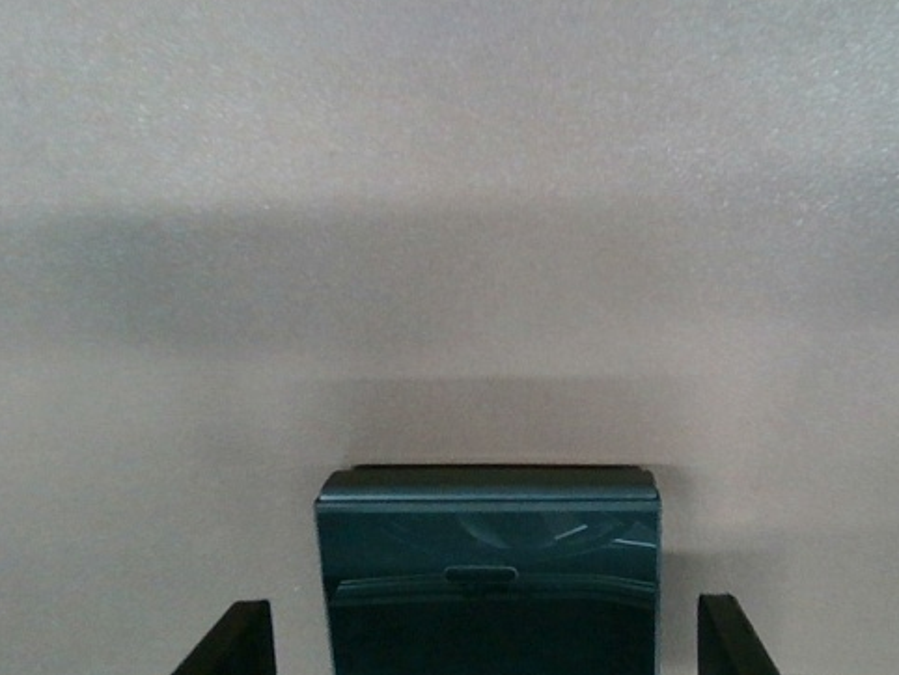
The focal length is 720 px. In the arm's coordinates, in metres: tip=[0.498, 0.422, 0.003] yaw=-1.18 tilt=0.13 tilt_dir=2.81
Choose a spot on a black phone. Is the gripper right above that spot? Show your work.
Black phone: at (487, 627)
Spot straight below the gripper: (486, 610)
Gap right in the image: about 0.004 m
Gap up in the image: about 0.009 m, ignoring height (the point only appears below the landing spot because of the viewpoint)
Image right, in the arm's axes = (cos(yaw), sin(yaw)) = (cos(-1.18), sin(-1.18)) = (0.381, -0.925)
Image up, in the arm's axes = (-sin(yaw), cos(yaw)) = (0.925, 0.381)
Move = gap right * image right + gap up * image up = 0.004 * (0.381, -0.925) + 0.009 * (0.925, 0.381) = (0.010, 0.000) m
New position = tip + move = (0.498, 0.422) + (0.010, 0.000) = (0.508, 0.422) m
Distance to move = sqrt(0.010^2 + 0.000^2) = 0.010 m
Lined up (within 0.02 m)? 0.010 < 0.02, so yes
